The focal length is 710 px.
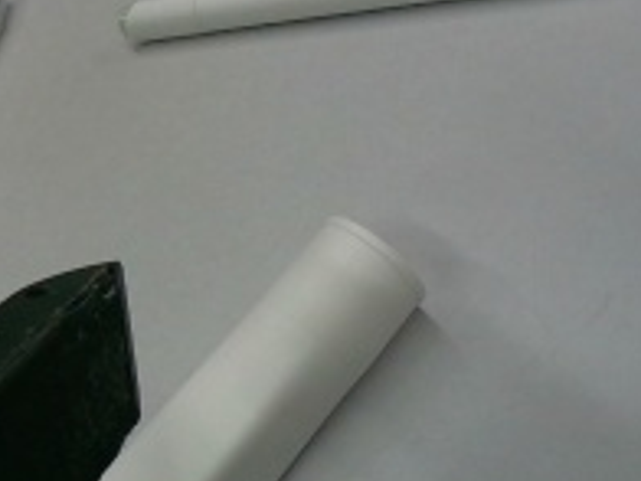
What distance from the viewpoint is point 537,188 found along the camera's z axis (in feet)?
0.496

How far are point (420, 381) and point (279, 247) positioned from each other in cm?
4.9

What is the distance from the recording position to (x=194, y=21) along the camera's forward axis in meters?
0.219

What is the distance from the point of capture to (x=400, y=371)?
0.139m

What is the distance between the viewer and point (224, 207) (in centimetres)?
18.0

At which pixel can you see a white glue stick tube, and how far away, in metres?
(256, 407), 0.125 metres

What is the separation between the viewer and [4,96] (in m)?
0.243

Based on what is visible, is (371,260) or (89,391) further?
(371,260)

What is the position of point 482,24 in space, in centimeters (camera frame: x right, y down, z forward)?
(4.4, -5.8, 18.6)

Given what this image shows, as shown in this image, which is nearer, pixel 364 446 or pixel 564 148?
pixel 364 446

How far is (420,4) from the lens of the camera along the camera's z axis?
0.199 m

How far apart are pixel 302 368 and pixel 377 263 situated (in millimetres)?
23

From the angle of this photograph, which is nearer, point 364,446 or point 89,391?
point 89,391

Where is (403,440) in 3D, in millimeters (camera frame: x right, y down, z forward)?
(16, 37, 131)

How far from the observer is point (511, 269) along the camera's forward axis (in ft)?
0.466

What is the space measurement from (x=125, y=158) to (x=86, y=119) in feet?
0.087

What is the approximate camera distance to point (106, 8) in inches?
9.99

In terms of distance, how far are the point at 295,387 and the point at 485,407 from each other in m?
0.035
